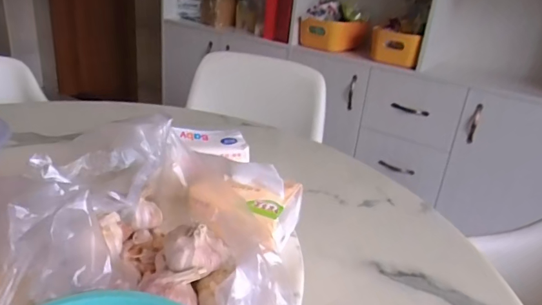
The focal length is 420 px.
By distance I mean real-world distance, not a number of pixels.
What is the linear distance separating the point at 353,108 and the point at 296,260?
1.286m

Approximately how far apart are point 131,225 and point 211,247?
135 millimetres

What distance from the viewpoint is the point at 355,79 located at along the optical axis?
1.689 metres

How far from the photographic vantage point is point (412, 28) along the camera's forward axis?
1.661 meters

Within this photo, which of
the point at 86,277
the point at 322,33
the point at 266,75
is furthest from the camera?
the point at 322,33

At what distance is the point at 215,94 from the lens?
4.584 ft

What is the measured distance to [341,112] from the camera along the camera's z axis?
69.97 inches

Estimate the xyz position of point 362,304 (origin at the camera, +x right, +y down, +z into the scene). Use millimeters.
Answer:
(110, 182, 507)

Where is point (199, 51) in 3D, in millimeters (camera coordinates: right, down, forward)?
(-357, -506, 2113)

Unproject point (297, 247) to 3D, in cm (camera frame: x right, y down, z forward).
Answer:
(3.5, 12.5, 55.3)

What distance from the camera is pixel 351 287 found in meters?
0.528

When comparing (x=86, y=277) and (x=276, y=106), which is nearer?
(x=86, y=277)

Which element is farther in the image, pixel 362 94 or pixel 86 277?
pixel 362 94

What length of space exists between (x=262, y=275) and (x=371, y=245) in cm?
28.4

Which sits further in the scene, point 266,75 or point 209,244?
point 266,75

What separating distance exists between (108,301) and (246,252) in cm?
12.0

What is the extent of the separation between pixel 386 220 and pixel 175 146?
40.8cm

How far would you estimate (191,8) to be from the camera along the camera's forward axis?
7.222 feet

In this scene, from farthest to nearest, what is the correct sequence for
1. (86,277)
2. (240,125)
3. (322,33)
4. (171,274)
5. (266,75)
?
(322,33) > (266,75) > (240,125) > (171,274) > (86,277)

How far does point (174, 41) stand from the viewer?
2.177 m

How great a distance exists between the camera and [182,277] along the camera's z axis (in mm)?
403

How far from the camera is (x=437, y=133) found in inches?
63.12

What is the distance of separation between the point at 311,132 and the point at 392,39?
0.553 metres
